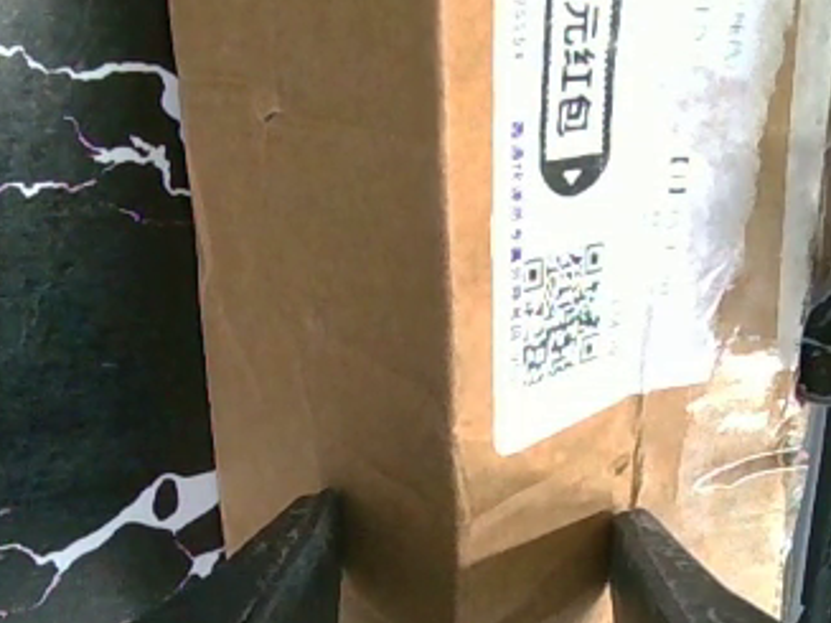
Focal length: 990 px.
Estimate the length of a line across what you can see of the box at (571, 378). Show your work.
True size ≈ 9.1 cm
Endpoints: (212, 378), (789, 378)
Size in pixels = 789 − 212 = 577 px
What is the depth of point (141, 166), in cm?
15.3
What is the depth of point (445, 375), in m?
0.112
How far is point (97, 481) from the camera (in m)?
0.162
